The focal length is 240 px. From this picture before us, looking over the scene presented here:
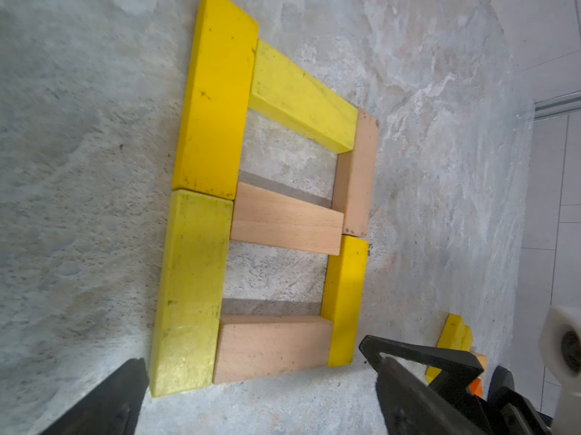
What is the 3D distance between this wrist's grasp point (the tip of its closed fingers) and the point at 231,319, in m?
0.040

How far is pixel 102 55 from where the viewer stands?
92mm

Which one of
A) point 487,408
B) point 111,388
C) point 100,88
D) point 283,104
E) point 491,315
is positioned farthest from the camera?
point 491,315

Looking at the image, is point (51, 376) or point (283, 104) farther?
point (283, 104)

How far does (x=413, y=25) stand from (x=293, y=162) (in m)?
0.201

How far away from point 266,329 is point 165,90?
0.126 metres

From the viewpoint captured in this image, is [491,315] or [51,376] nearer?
[51,376]

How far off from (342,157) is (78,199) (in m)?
0.163

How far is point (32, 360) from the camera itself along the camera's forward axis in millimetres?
77

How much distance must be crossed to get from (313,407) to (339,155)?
0.581ft

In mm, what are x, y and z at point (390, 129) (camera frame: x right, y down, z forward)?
(89, -74, 236)

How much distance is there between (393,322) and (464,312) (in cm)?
20.3

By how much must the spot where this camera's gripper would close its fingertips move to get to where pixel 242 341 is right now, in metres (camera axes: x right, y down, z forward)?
(-0.015, 0.008, 0.033)

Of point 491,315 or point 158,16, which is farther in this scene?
point 491,315

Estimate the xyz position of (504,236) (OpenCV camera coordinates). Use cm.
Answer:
(39.8, 3.5, 50.8)

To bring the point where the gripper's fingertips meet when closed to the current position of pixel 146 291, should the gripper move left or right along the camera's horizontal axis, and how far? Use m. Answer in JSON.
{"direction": "left", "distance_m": 0.055}

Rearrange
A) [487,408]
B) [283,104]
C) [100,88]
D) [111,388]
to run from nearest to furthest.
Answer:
[111,388], [100,88], [283,104], [487,408]

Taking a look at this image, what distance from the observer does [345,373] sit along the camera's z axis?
0.663ft

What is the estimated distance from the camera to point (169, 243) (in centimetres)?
10.2

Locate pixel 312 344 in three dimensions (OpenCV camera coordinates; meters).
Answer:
(0.013, 0.078, 0.158)

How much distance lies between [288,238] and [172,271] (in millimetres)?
68

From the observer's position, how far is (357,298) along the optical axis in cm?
19.0

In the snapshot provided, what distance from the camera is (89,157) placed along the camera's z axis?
8.9 centimetres

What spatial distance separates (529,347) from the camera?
0.618 m

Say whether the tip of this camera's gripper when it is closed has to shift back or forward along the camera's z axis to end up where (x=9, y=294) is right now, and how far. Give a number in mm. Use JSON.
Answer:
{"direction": "back", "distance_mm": 19}

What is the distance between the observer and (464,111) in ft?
1.148

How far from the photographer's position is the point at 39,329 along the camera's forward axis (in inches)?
3.09
